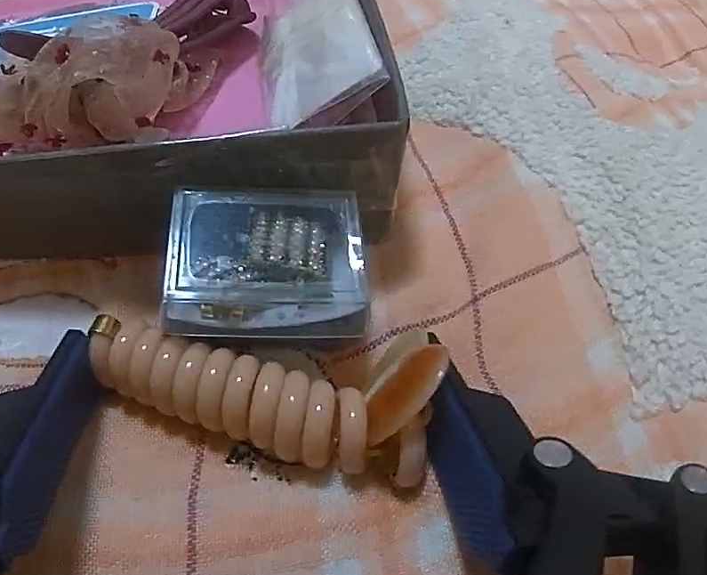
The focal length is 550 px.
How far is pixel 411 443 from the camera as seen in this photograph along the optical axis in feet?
0.333

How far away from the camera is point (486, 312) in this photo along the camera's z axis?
13.0cm

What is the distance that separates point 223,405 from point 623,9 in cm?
28.3

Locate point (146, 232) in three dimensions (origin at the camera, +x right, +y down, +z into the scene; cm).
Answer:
(-5.1, -1.3, 12.8)

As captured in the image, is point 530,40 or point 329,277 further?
point 530,40

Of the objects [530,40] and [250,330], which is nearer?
[250,330]

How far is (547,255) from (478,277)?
0.070ft

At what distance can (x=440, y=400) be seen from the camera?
0.338ft

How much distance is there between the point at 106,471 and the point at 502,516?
7.6cm

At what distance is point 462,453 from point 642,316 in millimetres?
70

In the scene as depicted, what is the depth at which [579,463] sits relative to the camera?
0.080 metres

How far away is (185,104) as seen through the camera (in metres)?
0.163

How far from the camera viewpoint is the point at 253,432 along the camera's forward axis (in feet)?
0.335

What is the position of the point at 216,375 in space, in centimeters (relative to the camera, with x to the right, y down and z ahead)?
(-2.6, 1.7, 10.3)

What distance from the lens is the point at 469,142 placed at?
0.166 meters

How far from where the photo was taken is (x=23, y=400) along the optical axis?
0.083 meters

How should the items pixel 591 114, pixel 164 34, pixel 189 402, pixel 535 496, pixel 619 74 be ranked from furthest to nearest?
pixel 619 74 > pixel 591 114 > pixel 164 34 > pixel 189 402 > pixel 535 496

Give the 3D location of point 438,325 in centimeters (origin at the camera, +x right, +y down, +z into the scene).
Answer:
(2.0, 0.9, 12.7)

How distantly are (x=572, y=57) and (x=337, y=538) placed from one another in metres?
0.199

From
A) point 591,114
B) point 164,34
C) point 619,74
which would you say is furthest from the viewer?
point 619,74

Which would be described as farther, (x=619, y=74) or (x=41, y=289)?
(x=619, y=74)

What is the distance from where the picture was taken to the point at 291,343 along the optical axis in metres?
0.118
